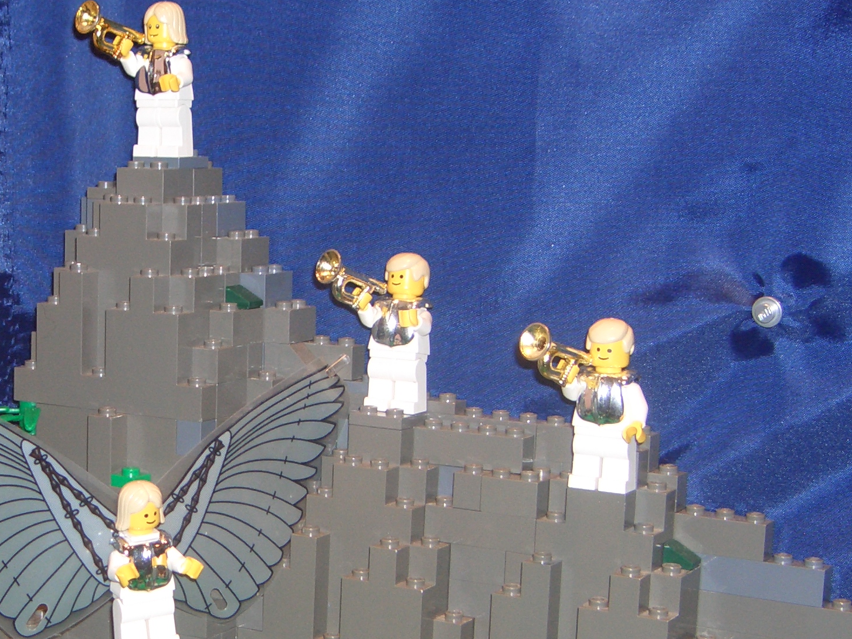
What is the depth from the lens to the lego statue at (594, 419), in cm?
45.9
